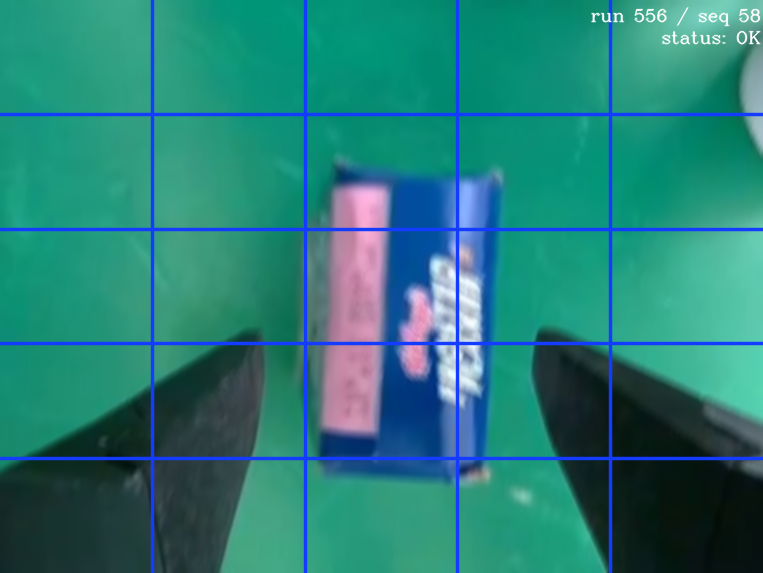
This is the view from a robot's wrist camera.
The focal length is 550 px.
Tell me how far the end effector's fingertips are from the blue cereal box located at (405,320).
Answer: 0.012 meters
